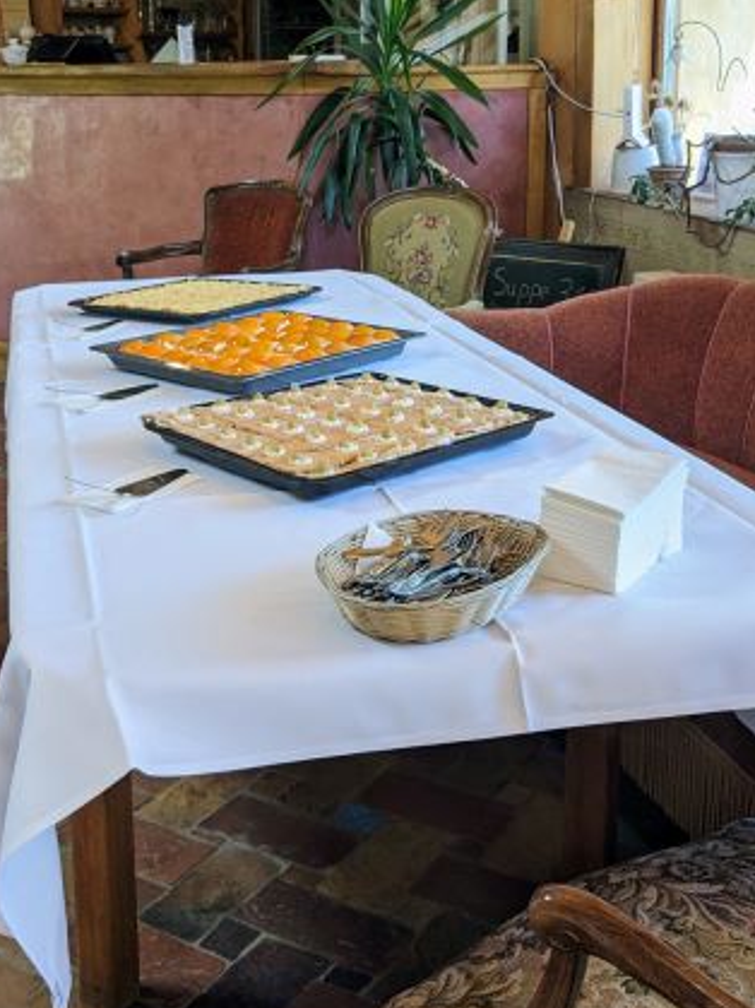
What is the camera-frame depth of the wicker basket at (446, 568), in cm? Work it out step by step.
Edges: (319, 580), (547, 543)
Actual size parallel to the image plane ≈ 22.4 cm
Apparent size = √((547 − 319)² + (580 − 543)²) = 231 px
Focal length ≈ 1270 px
Distance = focal length × actual size ÷ apparent size = 1270 × 22.4 ÷ 231 = 123.2 cm
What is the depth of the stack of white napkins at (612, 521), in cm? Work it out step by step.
Edges: (612, 446), (612, 595)
Actual size parallel to the image plane ≈ 15.2 cm
Apparent size = 595 − 446 = 149 px
Distance = focal length × actual size ÷ apparent size = 1270 × 15.2 ÷ 149 = 129.6 cm
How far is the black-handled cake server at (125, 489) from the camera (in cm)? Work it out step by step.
Edges: (74, 493), (188, 472)
Actual size parallel to the image plane ≈ 14.9 cm
Apparent size = √((188 − 74)² + (493 − 472)²) = 116 px
Distance = focal length × actual size ÷ apparent size = 1270 × 14.9 ÷ 116 = 163.1 cm
